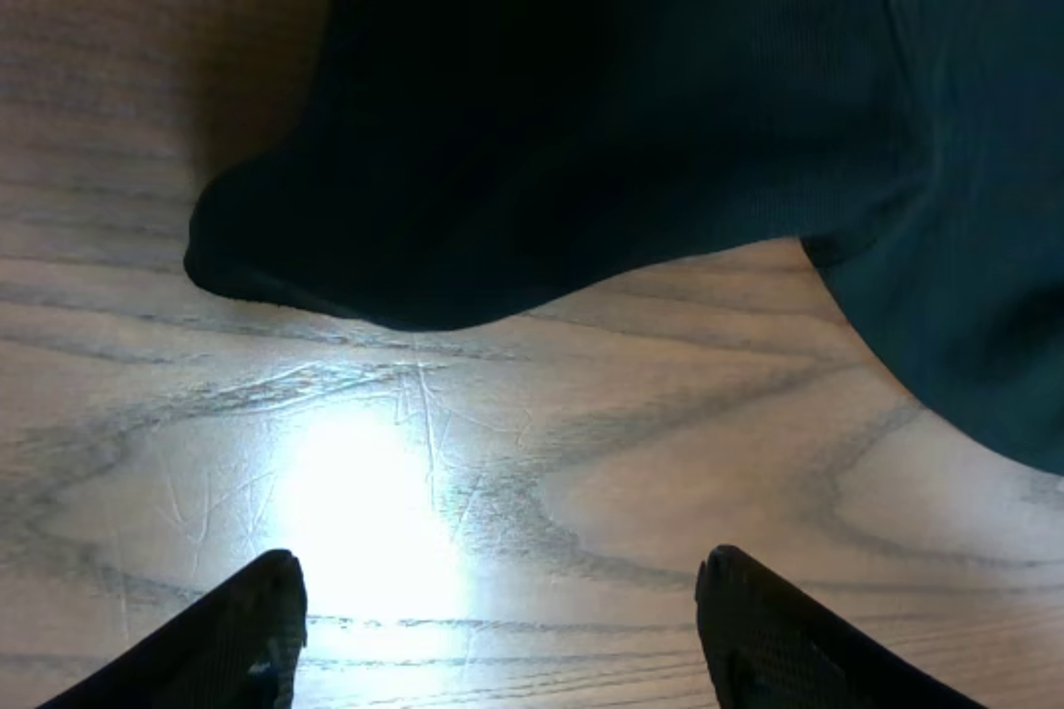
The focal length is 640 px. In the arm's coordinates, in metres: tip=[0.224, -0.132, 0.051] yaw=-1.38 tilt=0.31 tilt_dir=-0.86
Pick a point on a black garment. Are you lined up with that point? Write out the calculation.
Black garment: at (544, 144)
Spot straight below the gripper: (427, 421)
Gap right in the picture ≈ 0.026 m
Gap up in the picture ≈ 0.063 m
Picture right, in the arm's axes = (cos(yaw), sin(yaw)) = (cos(-1.38), sin(-1.38)) = (0.190, -0.982)
Picture up, in the arm's axes = (-sin(yaw), cos(yaw)) = (0.982, 0.190)
Move = gap right × picture right + gap up × picture up = 0.026 × (0.190, -0.982) + 0.063 × (0.982, 0.190) = (0.067, -0.014) m
New position = tip + move = (0.224, -0.132) + (0.067, -0.014) = (0.291, -0.146) m
Length of the move = √(0.067² + (-0.014)²) = 0.068 m
Lined up (within 0.02 m)? 0.068 ≥ 0.02, so no
